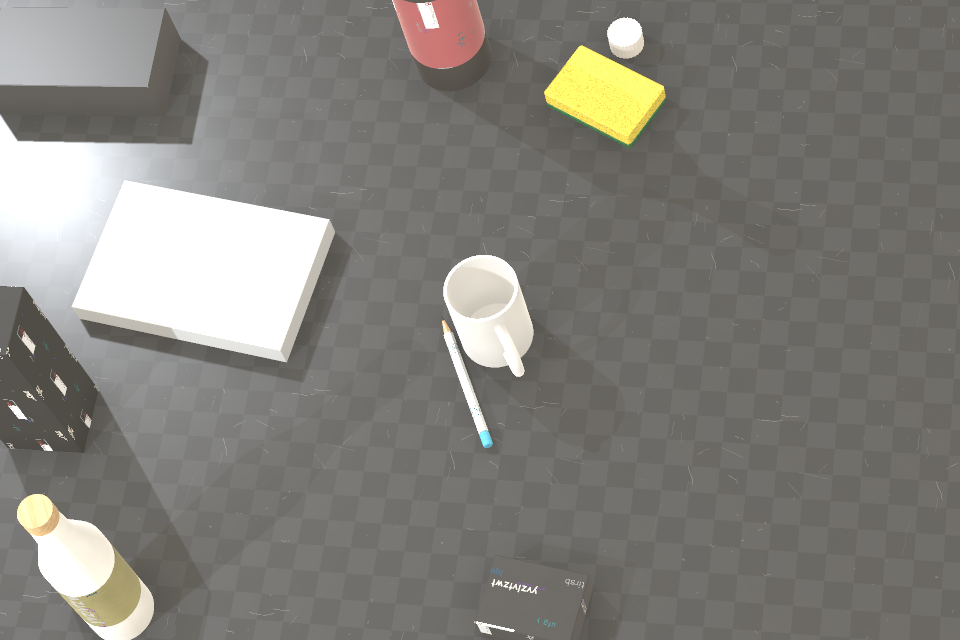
What distance separates the mug at x=489, y=312 from the cap at x=625, y=38? Answer in a sentence.
=> I get 1.0 feet.
Tell me the distance from the camera to the mug at x=489, y=312. Answer in a sentence.
=> The depth is 7.0 feet.
Distance from the pencil at x=467, y=386 to the box at x=40, y=381? Answer in a sentence.
=> They're about 1.3 feet apart.
i need the depth for the cap at x=625, y=38
Answer in a sentence.
=> The camera is 7.4 feet from the cap at x=625, y=38.
How far is the surface at x=170, y=306 from me, looking through this camera? Answer in a sentence.
=> I'd estimate 7.2 feet.
Tell me the distance from the camera to the pencil at x=467, y=386. Tell me briefly.
=> Maybe 6.9 feet.
Depth estimate for the box at x=40, y=381, please. Tell me briefly.
=> Roughly 6.7 feet.
Estimate the true distance between the surface at x=170, y=306 and the surface at x=208, y=258. Tell me briefly.
=> About 0.2 feet, straight-line.
